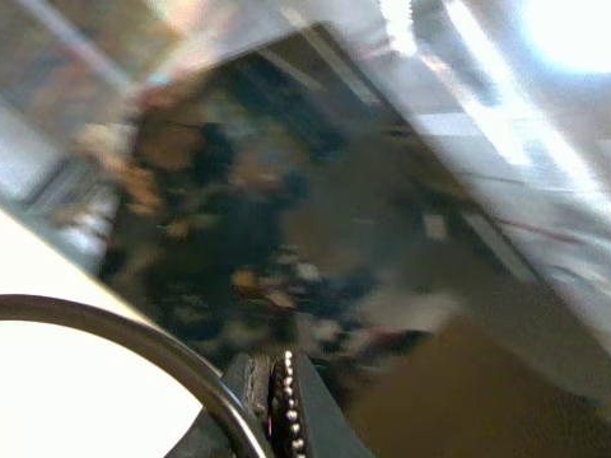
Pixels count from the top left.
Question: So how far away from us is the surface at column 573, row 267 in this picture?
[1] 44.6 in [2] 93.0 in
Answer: [2] 93.0 in

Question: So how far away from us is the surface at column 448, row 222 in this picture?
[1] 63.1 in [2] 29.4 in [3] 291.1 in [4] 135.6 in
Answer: [2] 29.4 in

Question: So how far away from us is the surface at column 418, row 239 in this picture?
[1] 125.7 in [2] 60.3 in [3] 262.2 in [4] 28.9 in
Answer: [4] 28.9 in

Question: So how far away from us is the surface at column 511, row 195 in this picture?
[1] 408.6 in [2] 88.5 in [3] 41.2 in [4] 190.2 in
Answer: [2] 88.5 in

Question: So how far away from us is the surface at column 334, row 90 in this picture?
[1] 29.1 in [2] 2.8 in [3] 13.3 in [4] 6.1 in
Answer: [1] 29.1 in

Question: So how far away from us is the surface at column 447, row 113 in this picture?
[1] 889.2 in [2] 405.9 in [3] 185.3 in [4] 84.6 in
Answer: [4] 84.6 in

